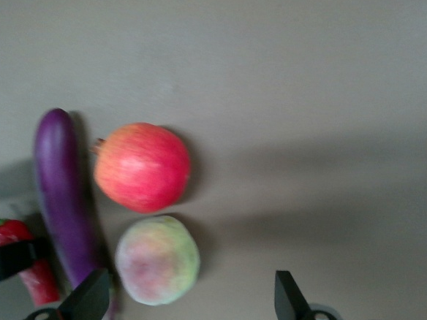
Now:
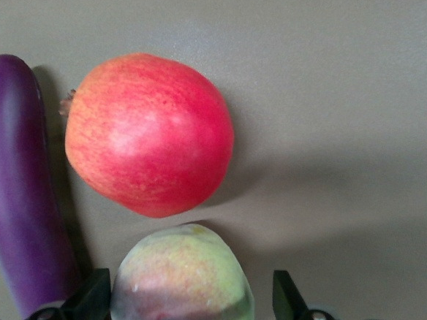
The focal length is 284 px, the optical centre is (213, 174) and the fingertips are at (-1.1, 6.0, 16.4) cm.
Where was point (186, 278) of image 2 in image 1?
[158, 246]
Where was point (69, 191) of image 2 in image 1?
[90, 190]
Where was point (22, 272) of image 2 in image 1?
[65, 239]
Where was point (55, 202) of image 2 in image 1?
[84, 197]
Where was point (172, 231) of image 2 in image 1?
[153, 220]
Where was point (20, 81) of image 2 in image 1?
[64, 126]
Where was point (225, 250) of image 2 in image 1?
[182, 232]
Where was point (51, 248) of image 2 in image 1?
[81, 225]
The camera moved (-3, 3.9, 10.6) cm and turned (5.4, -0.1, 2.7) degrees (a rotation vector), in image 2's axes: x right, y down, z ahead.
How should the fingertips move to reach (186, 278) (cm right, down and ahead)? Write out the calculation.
In image 1: (158, 246)
Lens distortion: small
With the camera's turn undone = (158, 246) rotated by (-5.4, 0.1, -2.7) degrees = (161, 278)
Parallax in x = 161 − 186 = -25 px
Pixels from centre = 161 − 213 = -52 px
Depth = (focal length × move right − pixels from centre × move ahead) / parallax = (284 × (-3) − (-52) × 10.6) / (-25) = (-852 − (-551.2)) / (-25) = -300.8 / (-25) = 12.0 cm
Right of the camera = (x − centre x) × depth / focal length = (186 − 213) × 12.0 / 284 = -1.1 cm
Down from the camera = (y − centre y) × depth / focal length = (278 − 174) × 12.0 / 284 = 4.4 cm
From the fingertips = (right, down, depth) − fingertips = (-1.1, 4.4, 12.0) − (-1.1, 6.0, 16.4) = (0.0, -1.6, -4.4) cm
Is that point where the fingertips would close? no
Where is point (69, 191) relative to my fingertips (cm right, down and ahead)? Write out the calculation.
In image 1: (90, 190)
Lens distortion: small
With the camera's turn undone = (90, 190) rotated by (-5.4, 0.1, -2.7) degrees = (91, 223)
Parallax in y = 223 − 191 = 32 px
Pixels from centre = 223 − 174 = 49 px
Depth = (focal length × move down − pixels from centre × move ahead) / parallax = (284 × 3.9 − 49 × 10.6) / 32 = (1107.6 − 519.4) / 32 = 588.2 / 32 = 18.4 cm
Right of the camera ≈ -9.4 cm
Down from the camera ≈ 1.2 cm
From the fingertips = (right, down, depth) − fingertips = (-9.4, 1.2, 18.4) − (-1.1, 6.0, 16.4) = (-8.3, -4.8, 2.0) cm
Is that point where the fingertips would close? no
